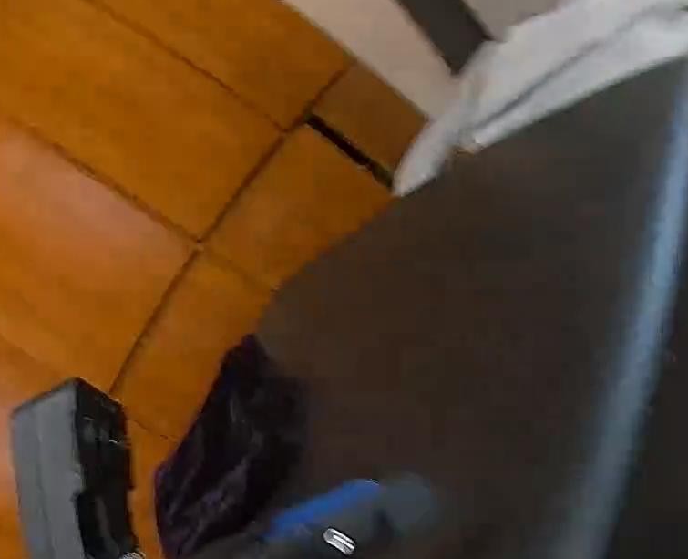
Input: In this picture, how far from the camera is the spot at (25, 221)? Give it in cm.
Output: 101.5 cm
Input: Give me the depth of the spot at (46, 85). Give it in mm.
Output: 1116 mm
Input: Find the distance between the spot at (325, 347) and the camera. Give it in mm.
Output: 625 mm
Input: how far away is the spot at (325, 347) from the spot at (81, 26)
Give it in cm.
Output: 114.1 cm
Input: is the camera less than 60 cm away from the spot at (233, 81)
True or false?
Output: False
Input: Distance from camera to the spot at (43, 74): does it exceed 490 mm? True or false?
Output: True
